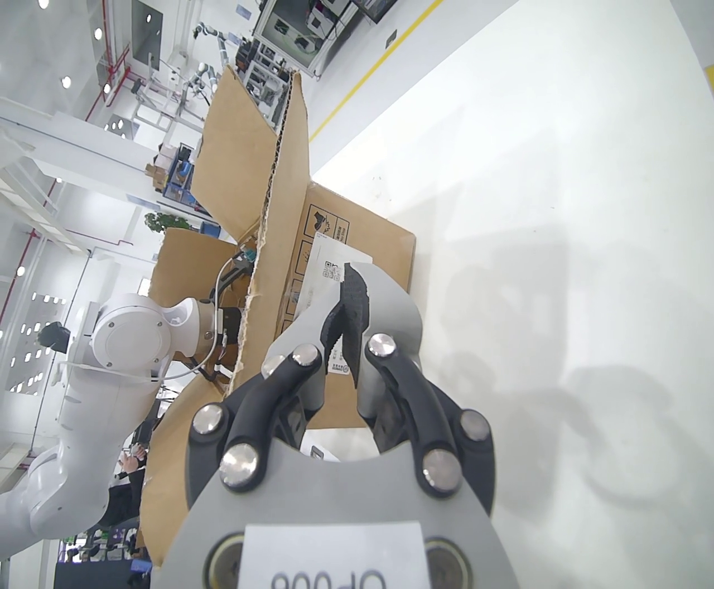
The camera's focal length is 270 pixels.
Operator: From this vantage point, how far off is the surface at x=589, y=55?
Robot: 0.21 m
Operator: Give me the depth of the surface at x=121, y=200.
Robot: 5.42 m
Operator: Of the surface at x=621, y=468 and the surface at x=271, y=57, which has the smaller depth?
Robot: The surface at x=621, y=468
Operator: The surface at x=547, y=157 vs the surface at x=68, y=64, which is nearer the lens?
Robot: The surface at x=547, y=157
Operator: how far away is the surface at x=121, y=177 from the camera in this shot
Robot: 5.04 m
